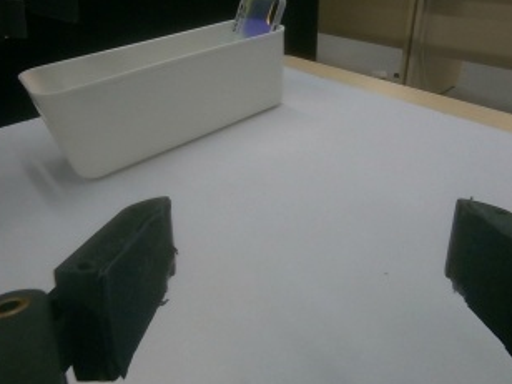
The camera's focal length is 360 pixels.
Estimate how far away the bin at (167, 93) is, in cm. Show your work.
Physical span ≈ 25.8 cm
Opposite edges: (49, 128), (283, 46)
Span in the image = sqrt((283 - 49)^2 + (128 - 46)^2) = 248 px
Distance from the camera = focal length * physical span / span in the image = 360 * 25.8 / 248 = 37.5 cm
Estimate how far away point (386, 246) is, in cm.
26.4
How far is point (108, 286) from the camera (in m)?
0.064
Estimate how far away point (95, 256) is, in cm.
6.7
